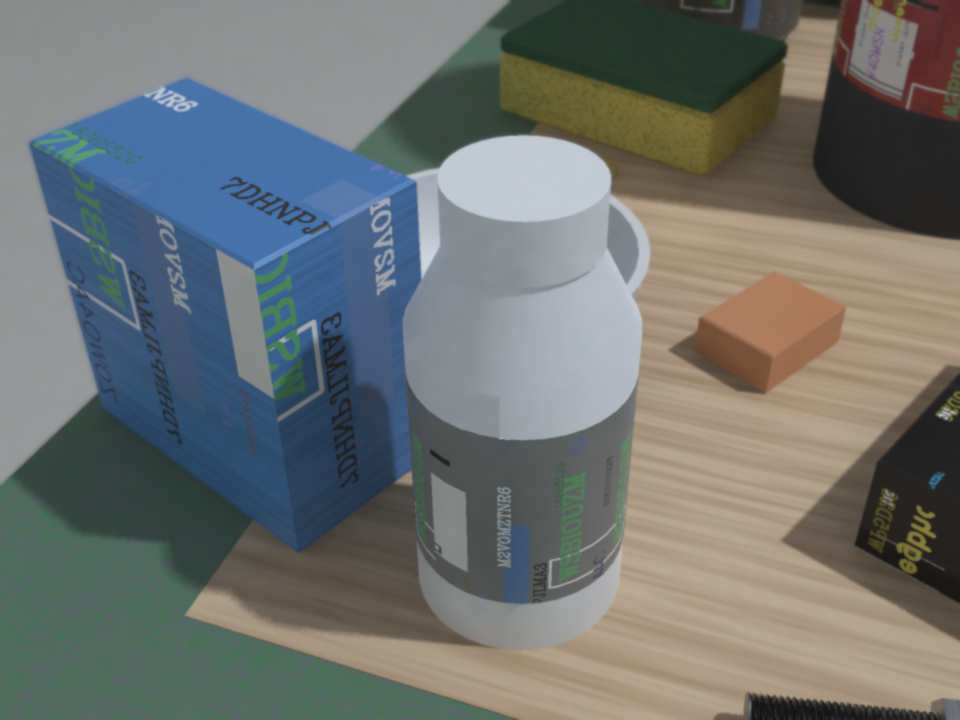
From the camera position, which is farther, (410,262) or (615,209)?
(615,209)

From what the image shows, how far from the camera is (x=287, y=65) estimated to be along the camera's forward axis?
2.634m

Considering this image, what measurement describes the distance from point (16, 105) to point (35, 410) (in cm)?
106.0

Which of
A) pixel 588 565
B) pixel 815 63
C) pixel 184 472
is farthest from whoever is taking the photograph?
pixel 815 63

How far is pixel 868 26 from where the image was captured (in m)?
0.354

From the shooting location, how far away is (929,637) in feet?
0.810

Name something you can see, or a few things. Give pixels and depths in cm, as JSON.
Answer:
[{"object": "block", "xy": [769, 330], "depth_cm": 31.1}, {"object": "bottle", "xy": [521, 395], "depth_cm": 20.2}]

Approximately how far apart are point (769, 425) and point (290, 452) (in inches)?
4.98

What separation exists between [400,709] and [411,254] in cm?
9.5

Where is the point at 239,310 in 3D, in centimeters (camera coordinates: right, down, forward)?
(-4.7, -1.0, 23.0)

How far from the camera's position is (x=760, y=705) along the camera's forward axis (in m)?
0.223

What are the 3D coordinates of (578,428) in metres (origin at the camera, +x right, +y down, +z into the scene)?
(0.018, 0.012, 0.210)

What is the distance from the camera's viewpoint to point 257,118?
266mm

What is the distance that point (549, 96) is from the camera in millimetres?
423

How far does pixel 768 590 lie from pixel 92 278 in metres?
0.170

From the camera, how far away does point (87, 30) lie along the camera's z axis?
110.44 inches

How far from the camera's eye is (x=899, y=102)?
353 millimetres

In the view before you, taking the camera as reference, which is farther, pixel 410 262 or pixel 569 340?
pixel 410 262
